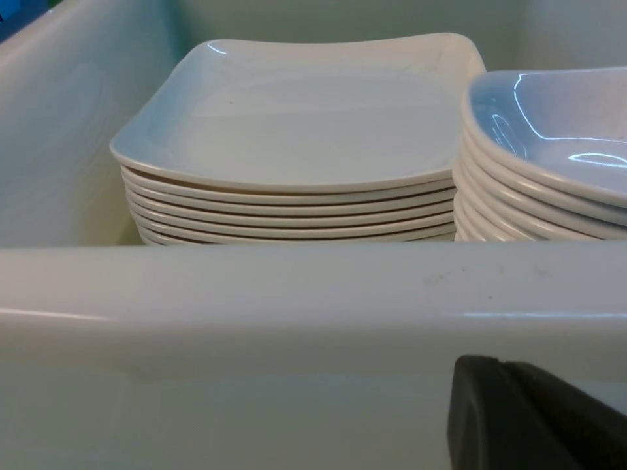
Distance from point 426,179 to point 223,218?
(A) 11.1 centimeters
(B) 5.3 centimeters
(A) 11.1 centimeters
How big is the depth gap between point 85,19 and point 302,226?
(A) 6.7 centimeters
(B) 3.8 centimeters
(A) 6.7 centimeters
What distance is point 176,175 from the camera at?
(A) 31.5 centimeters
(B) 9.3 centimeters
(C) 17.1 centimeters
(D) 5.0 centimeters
(A) 31.5 centimeters
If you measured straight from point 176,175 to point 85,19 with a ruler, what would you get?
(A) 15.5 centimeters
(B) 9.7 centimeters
(A) 15.5 centimeters
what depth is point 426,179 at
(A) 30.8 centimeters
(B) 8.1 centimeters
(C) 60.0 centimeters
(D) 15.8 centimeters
(A) 30.8 centimeters
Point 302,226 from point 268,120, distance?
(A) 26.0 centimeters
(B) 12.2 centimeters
(B) 12.2 centimeters
